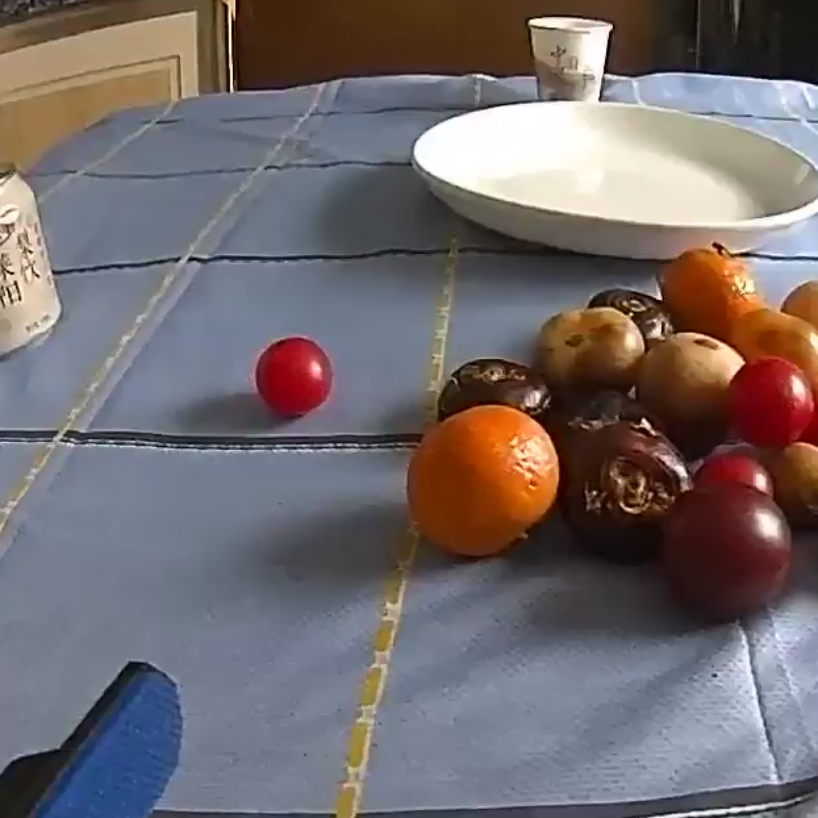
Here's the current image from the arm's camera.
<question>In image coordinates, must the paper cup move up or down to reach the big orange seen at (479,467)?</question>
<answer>Down.</answer>
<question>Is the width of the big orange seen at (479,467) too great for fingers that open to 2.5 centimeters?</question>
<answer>Yes.</answer>
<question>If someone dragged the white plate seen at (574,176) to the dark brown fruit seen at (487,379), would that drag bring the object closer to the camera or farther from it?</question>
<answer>Closer.</answer>
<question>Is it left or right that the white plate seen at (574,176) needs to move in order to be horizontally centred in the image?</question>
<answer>Left.</answer>
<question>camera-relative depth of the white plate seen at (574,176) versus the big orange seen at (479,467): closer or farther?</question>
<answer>Farther.</answer>
